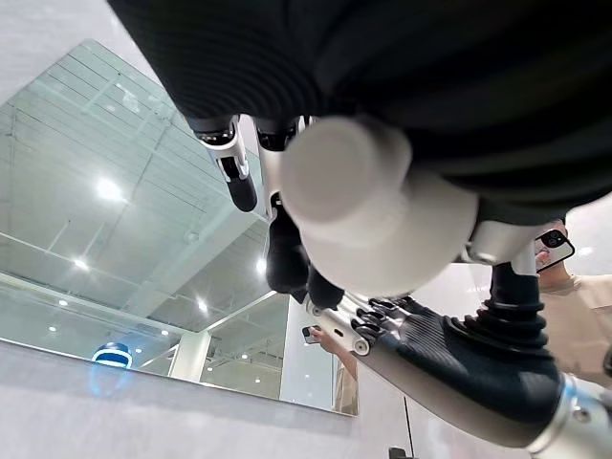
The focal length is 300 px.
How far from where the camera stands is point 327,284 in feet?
0.395

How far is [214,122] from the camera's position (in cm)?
9.7

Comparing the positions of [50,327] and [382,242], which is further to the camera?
[50,327]

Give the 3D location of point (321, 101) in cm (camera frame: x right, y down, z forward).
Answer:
(0.2, -3.1, 6.4)

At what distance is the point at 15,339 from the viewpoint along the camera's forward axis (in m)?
0.374

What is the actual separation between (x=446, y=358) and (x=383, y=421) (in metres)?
0.743

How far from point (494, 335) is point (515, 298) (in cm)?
2.2

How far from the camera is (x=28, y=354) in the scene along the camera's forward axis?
37.8 cm

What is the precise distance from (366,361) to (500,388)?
0.059 meters

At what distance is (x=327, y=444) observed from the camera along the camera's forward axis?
626 mm

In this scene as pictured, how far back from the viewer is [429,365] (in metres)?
0.141

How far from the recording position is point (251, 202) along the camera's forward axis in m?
0.151

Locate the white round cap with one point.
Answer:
(359, 205)

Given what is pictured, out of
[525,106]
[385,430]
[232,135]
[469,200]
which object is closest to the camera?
[525,106]

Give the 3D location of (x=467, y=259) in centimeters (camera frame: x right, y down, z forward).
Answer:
(4.8, 0.3, 9.3)

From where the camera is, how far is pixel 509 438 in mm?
130

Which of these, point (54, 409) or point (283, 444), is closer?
point (54, 409)

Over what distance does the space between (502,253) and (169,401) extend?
0.527 meters
